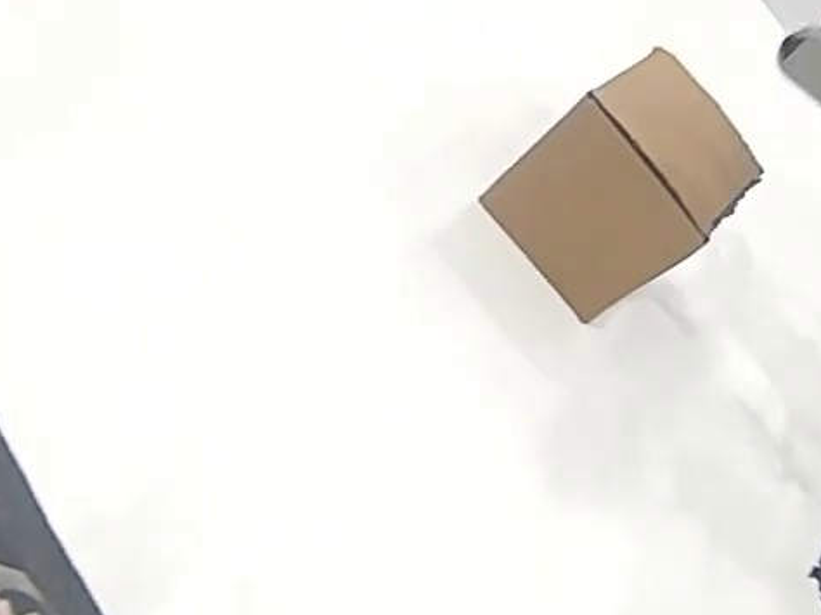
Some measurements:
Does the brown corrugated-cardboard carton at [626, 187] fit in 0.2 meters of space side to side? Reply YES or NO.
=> YES
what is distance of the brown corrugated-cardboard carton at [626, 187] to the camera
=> 364 millimeters
